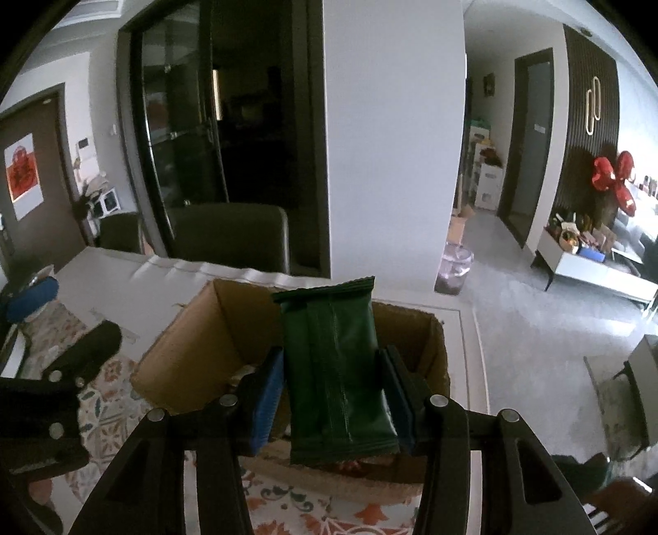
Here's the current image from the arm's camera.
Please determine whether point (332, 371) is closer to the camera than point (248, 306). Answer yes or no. Yes
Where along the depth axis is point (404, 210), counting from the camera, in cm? About 112.8 cm
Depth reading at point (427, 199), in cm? About 106.4 cm
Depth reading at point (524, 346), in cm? About 114.5 cm
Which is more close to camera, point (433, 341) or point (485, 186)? Point (433, 341)
